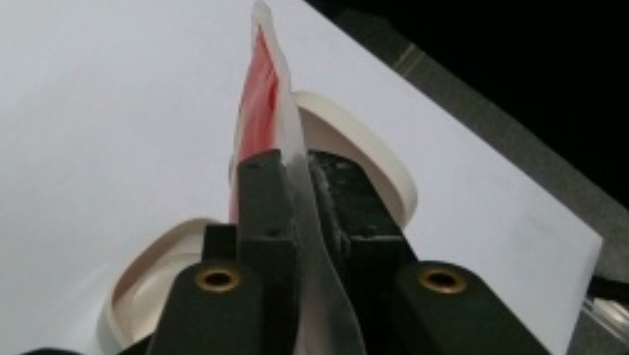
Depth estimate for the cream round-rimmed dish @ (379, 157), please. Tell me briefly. From where the picture was taken, the cream round-rimmed dish @ (379, 157) is about 19.7 centimetres away.
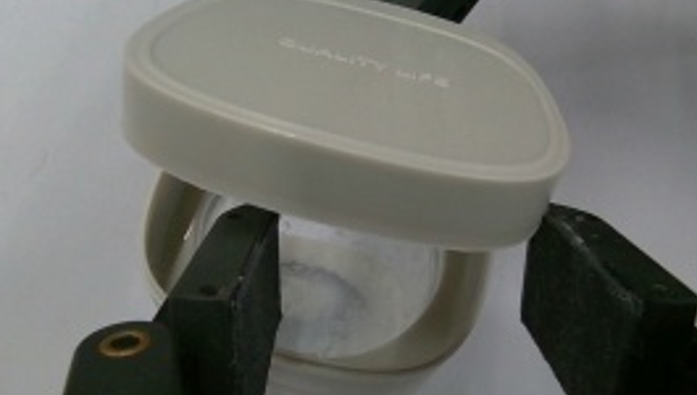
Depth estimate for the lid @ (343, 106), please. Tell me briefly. From where the picture was taken, the lid @ (343, 106) is about 10.0 centimetres away.
